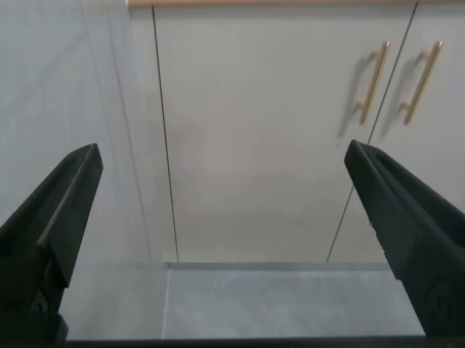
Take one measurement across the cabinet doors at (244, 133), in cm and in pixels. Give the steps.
True size ≈ 37.9 cm
Edge pixels: (166, 135), (367, 132)
Apparent size = √((367 - 166)² + (135 - 132)²) = 201 px
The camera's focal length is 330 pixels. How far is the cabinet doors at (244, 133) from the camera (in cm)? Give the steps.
Depth = focal length · true size / apparent size = 330 · 37.9 / 201 = 62.2 cm
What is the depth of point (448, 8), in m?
0.49
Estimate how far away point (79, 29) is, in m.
0.30
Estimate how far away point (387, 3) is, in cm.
48.6
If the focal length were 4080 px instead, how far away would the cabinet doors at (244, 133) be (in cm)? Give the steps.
Depth = focal length · true size / apparent size = 4080 · 37.9 / 201 = 769.3 cm
